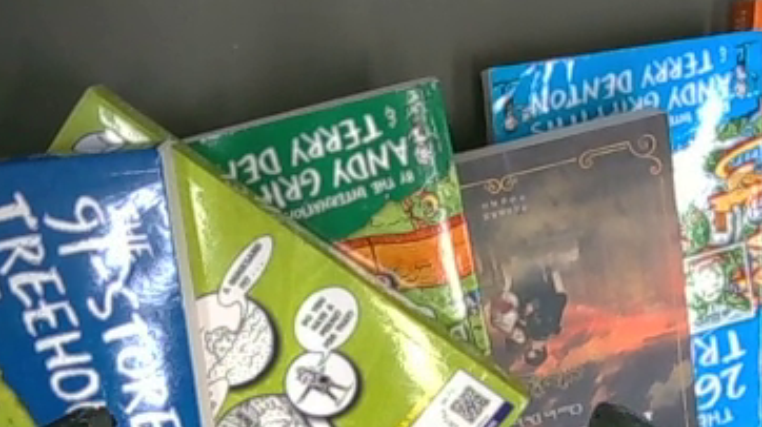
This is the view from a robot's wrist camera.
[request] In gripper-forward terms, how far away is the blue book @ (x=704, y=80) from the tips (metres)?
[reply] 0.23 m
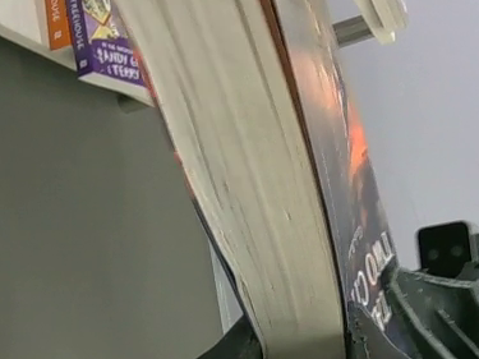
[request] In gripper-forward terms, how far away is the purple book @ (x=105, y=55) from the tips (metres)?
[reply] 0.36 m
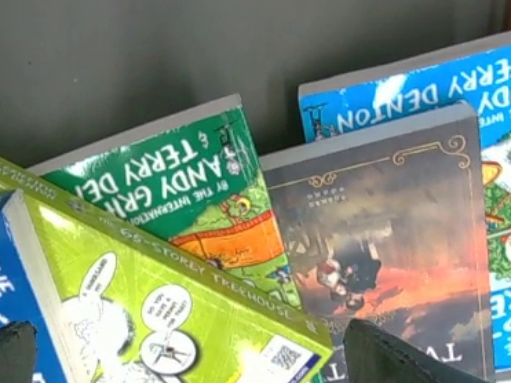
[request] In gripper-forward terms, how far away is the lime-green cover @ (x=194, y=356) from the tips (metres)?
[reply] 0.05 m
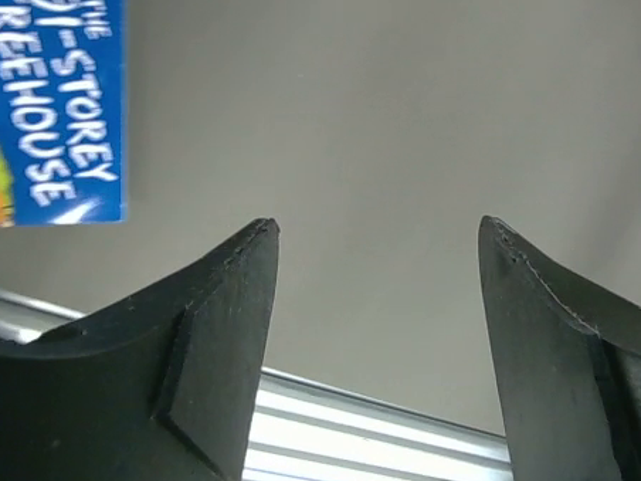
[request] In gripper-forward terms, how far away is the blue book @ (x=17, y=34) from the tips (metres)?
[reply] 0.13 m
